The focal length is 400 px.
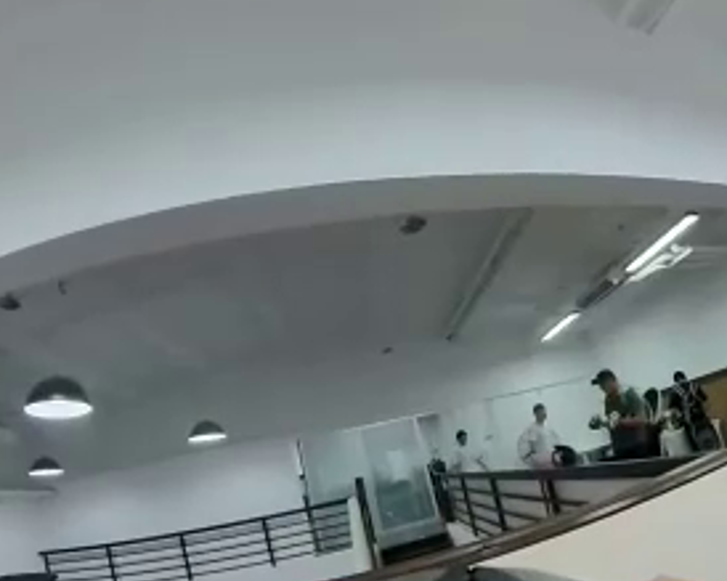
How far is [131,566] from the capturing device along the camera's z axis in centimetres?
533.5

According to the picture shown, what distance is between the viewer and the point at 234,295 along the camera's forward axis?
4.730m

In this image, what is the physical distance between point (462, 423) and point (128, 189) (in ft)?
19.277

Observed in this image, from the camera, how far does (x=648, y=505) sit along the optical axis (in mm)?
828

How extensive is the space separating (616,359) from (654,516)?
17.778ft

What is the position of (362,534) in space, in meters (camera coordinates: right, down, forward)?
(-0.182, 3.566, 5.323)

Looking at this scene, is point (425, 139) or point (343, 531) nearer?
point (425, 139)

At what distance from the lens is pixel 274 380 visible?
6505mm

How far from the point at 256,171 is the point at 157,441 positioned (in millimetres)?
6184

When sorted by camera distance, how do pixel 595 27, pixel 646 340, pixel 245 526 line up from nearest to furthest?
pixel 595 27 < pixel 646 340 < pixel 245 526

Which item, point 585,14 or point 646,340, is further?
point 646,340

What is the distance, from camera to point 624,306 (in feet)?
17.285

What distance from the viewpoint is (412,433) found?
253.66 inches

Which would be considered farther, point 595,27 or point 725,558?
point 595,27

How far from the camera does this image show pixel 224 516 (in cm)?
579.3

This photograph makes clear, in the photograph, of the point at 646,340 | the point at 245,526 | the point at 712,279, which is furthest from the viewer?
the point at 245,526

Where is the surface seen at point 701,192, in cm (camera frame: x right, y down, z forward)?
(157.3, -57.1, 151.7)

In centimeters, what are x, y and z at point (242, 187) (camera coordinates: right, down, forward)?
(-39.1, -33.5, 135.0)

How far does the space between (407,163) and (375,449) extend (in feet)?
19.165

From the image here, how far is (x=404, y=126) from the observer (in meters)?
1.489

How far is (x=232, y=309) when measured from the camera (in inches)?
194.55

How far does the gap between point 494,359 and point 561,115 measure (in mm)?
5160

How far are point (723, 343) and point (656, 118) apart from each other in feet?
13.112
